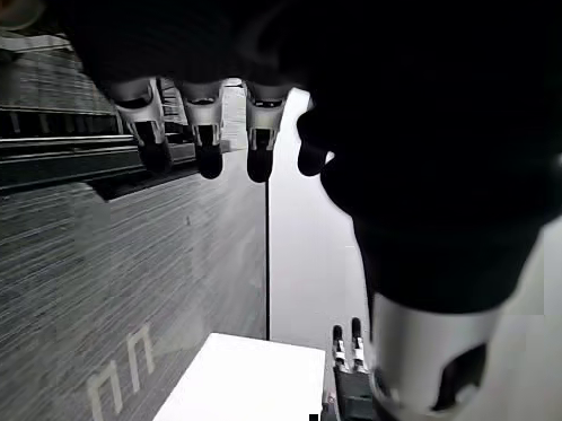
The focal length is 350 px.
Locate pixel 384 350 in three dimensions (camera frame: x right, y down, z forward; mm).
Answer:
(24, 33, 82)

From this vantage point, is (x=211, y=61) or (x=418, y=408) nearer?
(x=418, y=408)

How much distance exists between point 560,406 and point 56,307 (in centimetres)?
201.7

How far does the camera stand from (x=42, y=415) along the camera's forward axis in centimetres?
46.6

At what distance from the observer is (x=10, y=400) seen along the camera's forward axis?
1.367 ft

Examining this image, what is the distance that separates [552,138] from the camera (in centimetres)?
8.5

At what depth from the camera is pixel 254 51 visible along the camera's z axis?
11.6cm

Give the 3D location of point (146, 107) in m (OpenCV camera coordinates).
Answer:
(-0.071, -0.053, 0.186)

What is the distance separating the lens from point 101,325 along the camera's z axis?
0.591 metres

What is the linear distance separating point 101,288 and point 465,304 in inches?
25.17

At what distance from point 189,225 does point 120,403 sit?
0.420m

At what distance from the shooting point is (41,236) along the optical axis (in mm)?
466

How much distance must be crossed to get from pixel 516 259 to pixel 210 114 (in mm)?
181

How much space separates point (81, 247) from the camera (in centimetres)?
54.2

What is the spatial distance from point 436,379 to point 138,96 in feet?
0.573

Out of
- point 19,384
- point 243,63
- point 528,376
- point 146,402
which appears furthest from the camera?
point 528,376

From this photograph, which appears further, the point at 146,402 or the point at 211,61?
the point at 146,402

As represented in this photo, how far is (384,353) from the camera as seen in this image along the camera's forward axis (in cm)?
8.3

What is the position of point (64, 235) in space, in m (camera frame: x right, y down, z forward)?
(-0.323, 0.037, 0.509)

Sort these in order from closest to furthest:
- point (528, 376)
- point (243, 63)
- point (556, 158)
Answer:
point (556, 158) → point (243, 63) → point (528, 376)

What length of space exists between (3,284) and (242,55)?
458 mm

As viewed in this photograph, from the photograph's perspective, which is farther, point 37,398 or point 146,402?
point 146,402

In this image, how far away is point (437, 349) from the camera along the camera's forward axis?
0.076 metres
